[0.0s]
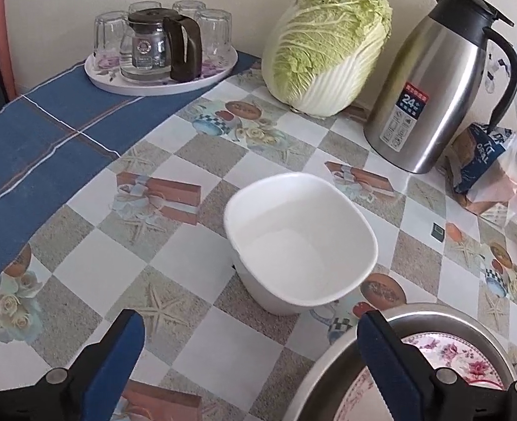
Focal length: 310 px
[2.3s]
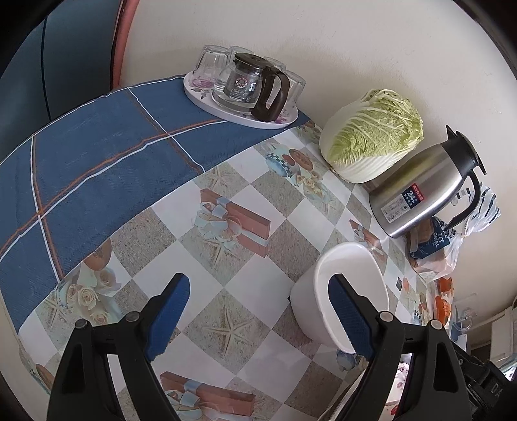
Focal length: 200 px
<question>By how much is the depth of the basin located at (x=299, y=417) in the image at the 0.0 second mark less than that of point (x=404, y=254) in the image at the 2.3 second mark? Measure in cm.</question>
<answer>22.0</answer>
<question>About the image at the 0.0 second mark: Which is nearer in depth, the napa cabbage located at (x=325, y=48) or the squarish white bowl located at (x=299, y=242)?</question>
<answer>squarish white bowl</answer>
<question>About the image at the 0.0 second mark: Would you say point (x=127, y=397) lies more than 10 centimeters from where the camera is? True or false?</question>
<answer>true</answer>
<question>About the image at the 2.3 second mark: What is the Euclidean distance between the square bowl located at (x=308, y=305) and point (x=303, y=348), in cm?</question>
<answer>6.8</answer>
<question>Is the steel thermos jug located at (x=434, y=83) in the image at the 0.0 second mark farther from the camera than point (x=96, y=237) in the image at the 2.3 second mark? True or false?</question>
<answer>true</answer>
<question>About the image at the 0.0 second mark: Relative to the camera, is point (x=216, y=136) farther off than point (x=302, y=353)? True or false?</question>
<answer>true</answer>
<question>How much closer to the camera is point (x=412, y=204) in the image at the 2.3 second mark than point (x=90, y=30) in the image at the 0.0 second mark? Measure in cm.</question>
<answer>36.9</answer>
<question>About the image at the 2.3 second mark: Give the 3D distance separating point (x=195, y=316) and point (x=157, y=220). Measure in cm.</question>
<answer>10.3</answer>
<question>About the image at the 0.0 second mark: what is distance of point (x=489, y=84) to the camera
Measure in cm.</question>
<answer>30.7</answer>
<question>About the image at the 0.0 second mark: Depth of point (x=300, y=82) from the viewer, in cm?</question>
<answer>37.4</answer>
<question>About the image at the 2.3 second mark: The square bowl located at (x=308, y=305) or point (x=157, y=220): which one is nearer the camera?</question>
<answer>square bowl located at (x=308, y=305)</answer>
